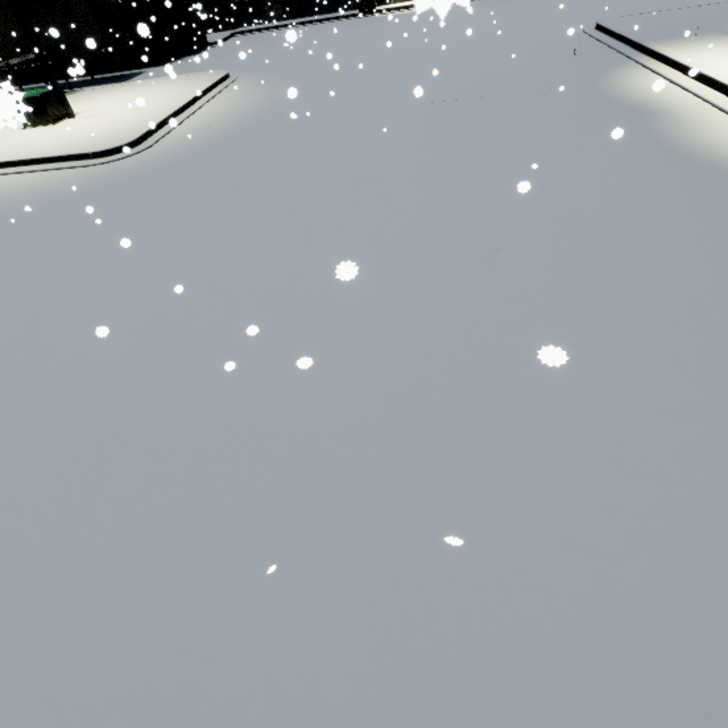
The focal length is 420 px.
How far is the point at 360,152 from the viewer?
32.8 ft

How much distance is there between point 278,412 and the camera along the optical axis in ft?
15.1

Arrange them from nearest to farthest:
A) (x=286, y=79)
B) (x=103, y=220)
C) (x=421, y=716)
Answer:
1. (x=421, y=716)
2. (x=103, y=220)
3. (x=286, y=79)

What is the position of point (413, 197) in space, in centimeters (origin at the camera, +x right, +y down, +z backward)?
(94, -320, -798)

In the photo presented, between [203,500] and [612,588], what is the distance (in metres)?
3.39

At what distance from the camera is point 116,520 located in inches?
153

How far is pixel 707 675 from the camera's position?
2.80m

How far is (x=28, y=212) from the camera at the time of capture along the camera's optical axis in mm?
9685

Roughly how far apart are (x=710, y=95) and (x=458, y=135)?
5709 millimetres

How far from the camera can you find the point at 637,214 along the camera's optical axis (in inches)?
264

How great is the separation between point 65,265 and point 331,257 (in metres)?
5.13

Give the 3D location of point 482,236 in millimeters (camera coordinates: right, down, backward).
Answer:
(1863, -2034, -6705)

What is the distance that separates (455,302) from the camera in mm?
5612

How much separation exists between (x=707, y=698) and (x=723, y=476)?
1690mm

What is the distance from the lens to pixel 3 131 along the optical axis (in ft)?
50.2

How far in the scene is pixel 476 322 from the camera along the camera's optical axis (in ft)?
17.4

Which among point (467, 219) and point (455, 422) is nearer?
point (455, 422)

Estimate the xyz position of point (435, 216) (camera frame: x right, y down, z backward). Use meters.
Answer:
(1.25, -2.59, -7.34)

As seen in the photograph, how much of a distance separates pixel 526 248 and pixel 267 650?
19.3 ft

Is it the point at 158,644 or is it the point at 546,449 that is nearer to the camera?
the point at 158,644

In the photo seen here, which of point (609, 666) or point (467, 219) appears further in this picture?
point (467, 219)

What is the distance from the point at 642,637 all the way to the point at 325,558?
88.4 inches

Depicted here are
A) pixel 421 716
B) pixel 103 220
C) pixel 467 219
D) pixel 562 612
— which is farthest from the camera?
pixel 103 220
